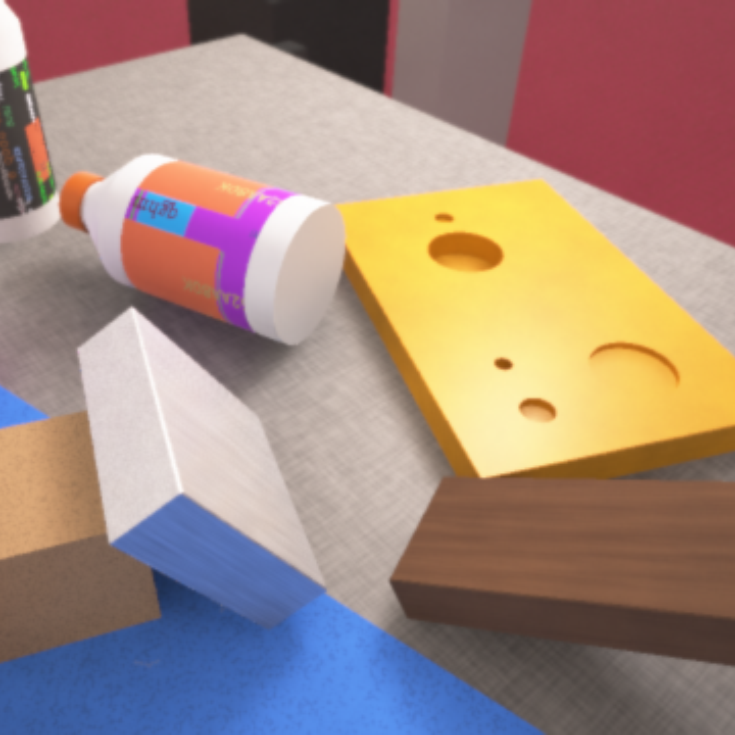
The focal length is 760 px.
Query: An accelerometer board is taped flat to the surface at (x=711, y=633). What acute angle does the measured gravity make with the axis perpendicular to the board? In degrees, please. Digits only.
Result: 90
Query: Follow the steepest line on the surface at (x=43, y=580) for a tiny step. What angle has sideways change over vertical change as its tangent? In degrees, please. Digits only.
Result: 0
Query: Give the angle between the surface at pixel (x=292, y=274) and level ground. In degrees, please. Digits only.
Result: 90
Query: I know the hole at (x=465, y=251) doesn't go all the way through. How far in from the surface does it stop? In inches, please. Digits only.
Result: 0.6
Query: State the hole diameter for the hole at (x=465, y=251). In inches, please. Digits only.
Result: 1.6
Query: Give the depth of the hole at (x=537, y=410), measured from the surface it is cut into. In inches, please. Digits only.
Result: 0.2
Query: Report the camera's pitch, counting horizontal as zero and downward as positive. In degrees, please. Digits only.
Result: 40
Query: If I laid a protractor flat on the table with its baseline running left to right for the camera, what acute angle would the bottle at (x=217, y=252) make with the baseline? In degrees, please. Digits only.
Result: 26
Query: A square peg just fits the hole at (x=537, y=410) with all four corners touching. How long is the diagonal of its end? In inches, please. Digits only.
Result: 0.6
